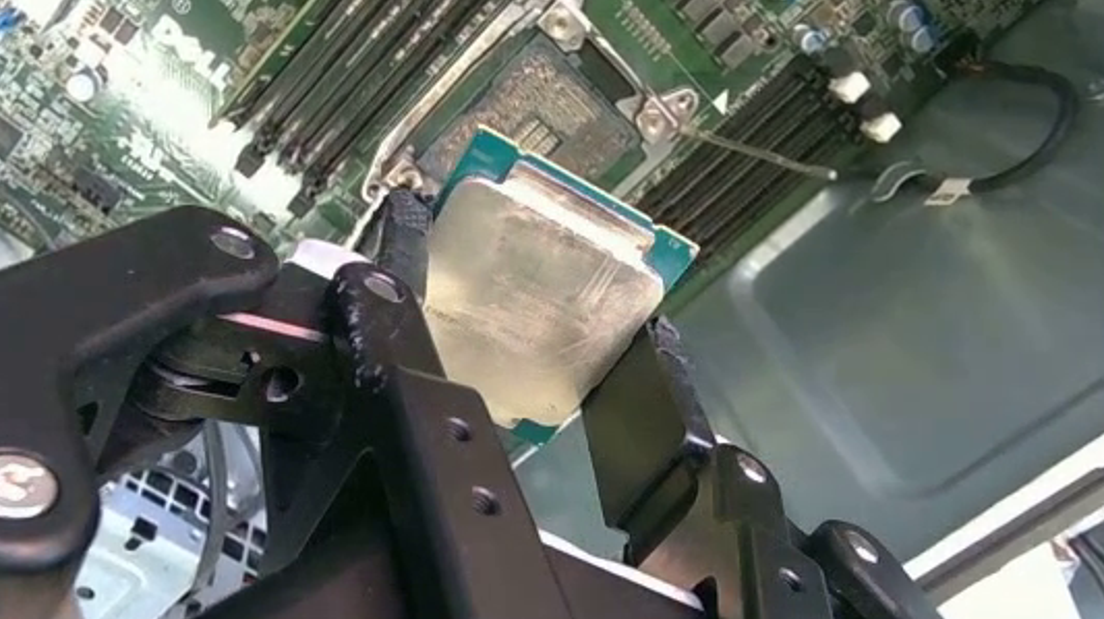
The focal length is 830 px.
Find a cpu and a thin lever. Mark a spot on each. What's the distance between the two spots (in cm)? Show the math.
Cpu: at (539, 290), depth ≈ 14.2 cm
Thin lever: at (752, 152), depth ≈ 28.5 cm
Gap across the image ≈ 10.5 cm
Depth gap = 28.5 − 14.2 = 14.3 cm
Distance = √(gap across the image² + depth gap²) = √(10.5² + 14.3²) = 17.7 cm
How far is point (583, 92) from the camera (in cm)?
26.9
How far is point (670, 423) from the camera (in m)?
0.130
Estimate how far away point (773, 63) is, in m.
0.270
